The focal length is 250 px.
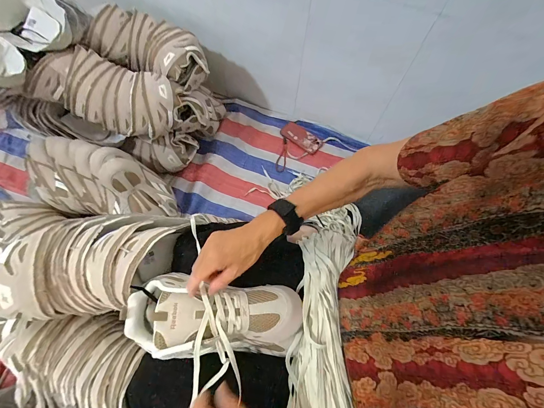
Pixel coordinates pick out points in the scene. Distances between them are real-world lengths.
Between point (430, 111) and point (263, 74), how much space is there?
2.128 feet

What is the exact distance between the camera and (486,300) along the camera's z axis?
189 mm

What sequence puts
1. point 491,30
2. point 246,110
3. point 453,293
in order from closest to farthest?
point 453,293
point 491,30
point 246,110

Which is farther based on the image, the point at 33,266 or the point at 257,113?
the point at 257,113

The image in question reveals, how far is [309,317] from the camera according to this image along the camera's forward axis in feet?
1.242

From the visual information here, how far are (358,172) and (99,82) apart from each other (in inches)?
25.62

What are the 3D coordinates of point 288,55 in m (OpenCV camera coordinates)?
(0.061, -0.560, 0.936)

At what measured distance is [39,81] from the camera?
0.618 meters

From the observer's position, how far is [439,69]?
0.638 meters

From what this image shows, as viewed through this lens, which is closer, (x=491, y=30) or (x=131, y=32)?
(x=491, y=30)

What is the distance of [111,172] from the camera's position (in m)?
0.605

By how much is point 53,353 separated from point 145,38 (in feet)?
2.544

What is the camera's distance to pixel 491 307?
185mm

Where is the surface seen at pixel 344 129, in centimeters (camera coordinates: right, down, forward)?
(30.3, -31.3, 103.7)

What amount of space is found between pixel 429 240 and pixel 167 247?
43.8 cm

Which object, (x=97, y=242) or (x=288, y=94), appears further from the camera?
(x=288, y=94)

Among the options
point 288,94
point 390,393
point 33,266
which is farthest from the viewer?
point 288,94

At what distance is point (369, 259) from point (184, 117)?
74.1 centimetres

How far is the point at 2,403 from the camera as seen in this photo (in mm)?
514

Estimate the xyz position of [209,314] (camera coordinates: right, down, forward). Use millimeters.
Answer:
(-89, 158, 353)

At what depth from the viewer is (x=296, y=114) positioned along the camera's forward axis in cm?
116.5

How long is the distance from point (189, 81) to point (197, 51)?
7.9 centimetres

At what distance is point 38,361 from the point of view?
40.9cm
